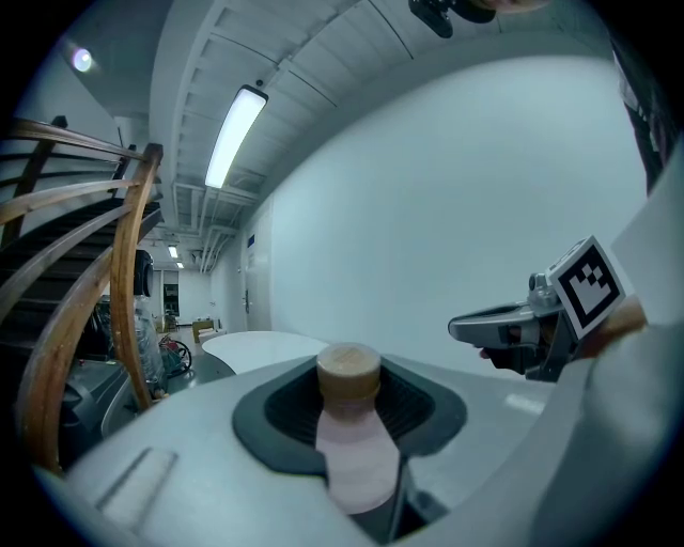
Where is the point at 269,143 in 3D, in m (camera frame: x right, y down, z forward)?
(-0.708, -1.262, 1.209)

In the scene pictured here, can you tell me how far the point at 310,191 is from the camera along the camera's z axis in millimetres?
1039

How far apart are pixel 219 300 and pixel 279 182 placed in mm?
3543

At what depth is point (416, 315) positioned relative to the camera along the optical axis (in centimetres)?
59.1

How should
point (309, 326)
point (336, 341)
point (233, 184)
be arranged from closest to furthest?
point (336, 341)
point (309, 326)
point (233, 184)

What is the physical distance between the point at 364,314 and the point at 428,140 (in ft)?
2.763

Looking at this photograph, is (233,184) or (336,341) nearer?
(336,341)

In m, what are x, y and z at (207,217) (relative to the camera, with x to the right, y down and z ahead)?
(-2.187, -0.938, 2.063)

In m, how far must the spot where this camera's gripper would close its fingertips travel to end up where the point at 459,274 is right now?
0.550

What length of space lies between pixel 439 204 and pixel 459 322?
20.86 inches

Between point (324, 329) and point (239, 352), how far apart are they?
489 mm

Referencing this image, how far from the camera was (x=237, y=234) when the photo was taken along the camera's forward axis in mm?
2268

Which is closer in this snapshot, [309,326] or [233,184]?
[309,326]

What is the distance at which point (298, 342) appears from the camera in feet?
3.019

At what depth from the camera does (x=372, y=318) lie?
2.362ft

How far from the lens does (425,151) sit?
1.784ft

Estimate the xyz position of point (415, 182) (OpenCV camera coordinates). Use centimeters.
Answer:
(29.5, -39.0, 58.7)

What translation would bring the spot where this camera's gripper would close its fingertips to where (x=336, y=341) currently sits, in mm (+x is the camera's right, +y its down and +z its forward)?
(-53, 314, 753)

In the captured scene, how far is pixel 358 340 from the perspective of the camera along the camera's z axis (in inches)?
30.11

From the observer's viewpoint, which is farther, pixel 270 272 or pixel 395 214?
pixel 270 272

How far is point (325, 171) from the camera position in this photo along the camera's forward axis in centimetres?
94.7

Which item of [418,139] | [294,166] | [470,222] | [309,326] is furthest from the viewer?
[294,166]

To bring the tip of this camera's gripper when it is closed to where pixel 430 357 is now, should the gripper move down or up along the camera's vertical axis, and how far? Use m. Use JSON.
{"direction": "down", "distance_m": 0.263}

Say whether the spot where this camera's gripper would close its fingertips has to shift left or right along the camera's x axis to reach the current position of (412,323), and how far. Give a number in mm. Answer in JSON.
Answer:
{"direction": "right", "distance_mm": 261}

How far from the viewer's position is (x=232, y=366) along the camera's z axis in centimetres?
55.5

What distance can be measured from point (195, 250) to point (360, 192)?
4.566m

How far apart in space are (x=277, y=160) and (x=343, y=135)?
976 millimetres
